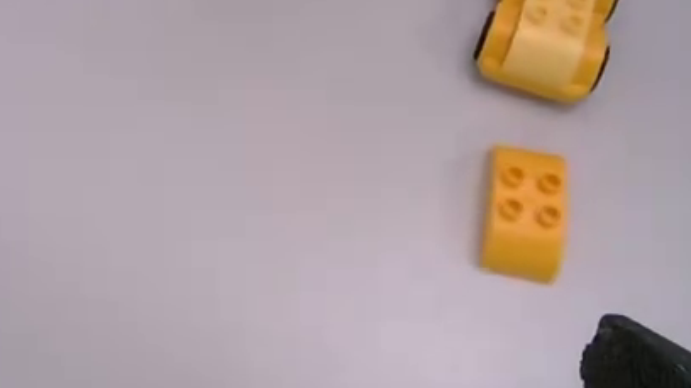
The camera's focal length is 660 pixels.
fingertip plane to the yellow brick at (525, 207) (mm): 174
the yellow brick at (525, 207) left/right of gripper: right
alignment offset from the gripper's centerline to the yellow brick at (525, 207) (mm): right 117; down 95
